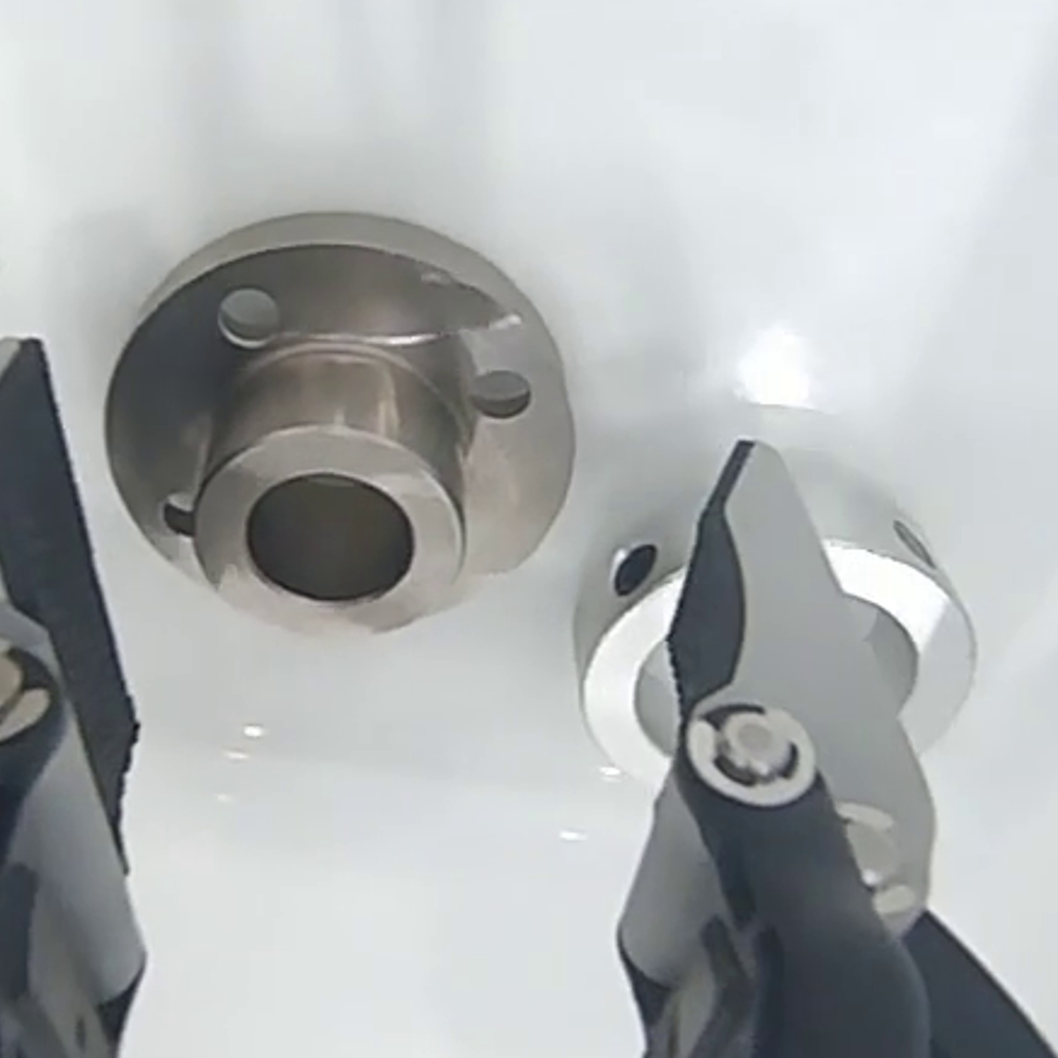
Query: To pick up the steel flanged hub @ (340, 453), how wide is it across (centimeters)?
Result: Roughly 5.3 centimeters.
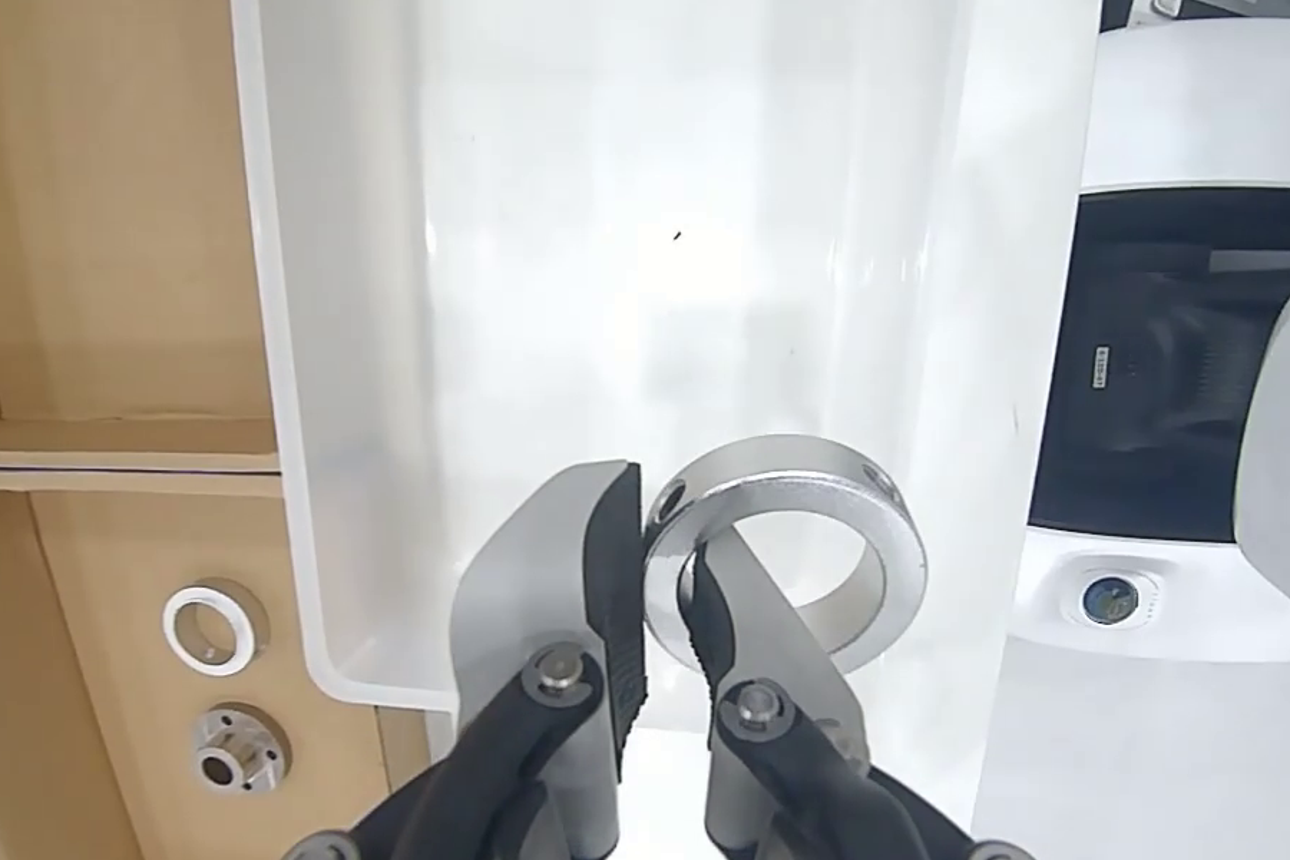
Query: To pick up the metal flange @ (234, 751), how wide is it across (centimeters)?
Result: Roughly 4.8 centimeters.
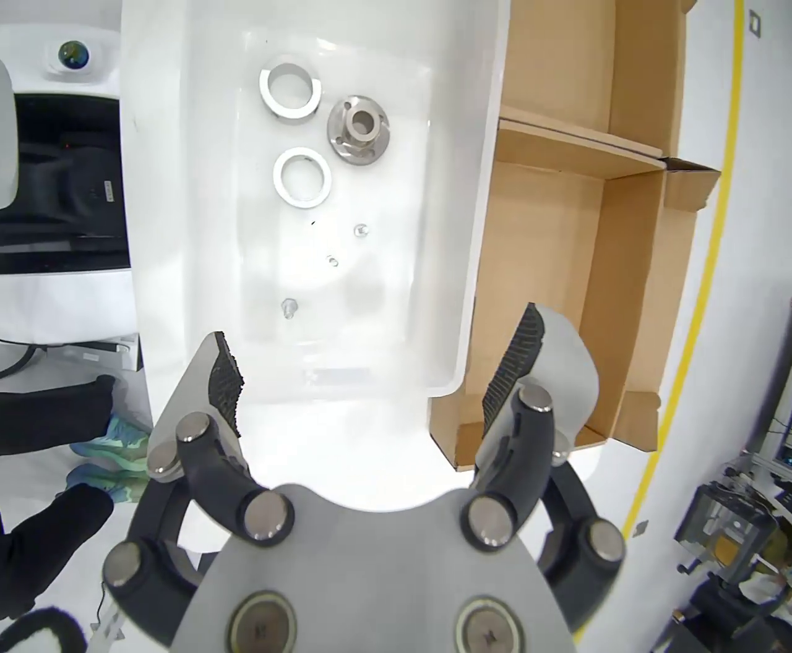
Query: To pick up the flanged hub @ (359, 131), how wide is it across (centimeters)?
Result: Roughly 5.4 centimeters.
